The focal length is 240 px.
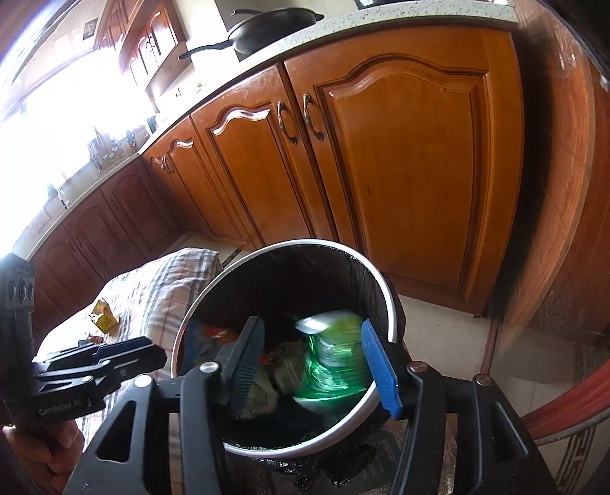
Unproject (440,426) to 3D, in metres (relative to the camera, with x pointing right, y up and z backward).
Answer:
(0.037, -0.047, -0.047)

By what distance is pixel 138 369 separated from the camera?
11.3 cm

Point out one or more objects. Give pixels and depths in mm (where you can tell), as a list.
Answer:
- black frying pan [275,27]
- green can [331,358]: 194 mm
- red wrapper [214,335]: 224 mm
- pale countertop [381,19]

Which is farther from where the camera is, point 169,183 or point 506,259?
point 169,183

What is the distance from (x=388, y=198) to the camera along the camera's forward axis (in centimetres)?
48.7

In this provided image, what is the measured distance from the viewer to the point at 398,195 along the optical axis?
1.529ft

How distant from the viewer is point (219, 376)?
0.072m

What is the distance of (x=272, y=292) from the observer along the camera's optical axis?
270 millimetres

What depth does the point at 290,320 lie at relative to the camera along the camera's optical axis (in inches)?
11.22

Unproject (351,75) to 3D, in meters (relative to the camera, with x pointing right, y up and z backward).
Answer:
(0.076, 0.339, -0.325)

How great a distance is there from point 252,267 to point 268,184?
49.8 centimetres

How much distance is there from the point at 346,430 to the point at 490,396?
83 mm

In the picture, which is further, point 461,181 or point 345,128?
point 345,128

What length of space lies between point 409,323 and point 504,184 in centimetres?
48.9

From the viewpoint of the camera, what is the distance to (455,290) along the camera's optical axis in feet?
1.788

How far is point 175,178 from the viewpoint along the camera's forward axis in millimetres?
1039

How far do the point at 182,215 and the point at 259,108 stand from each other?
1.128 metres

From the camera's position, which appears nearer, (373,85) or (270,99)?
(373,85)
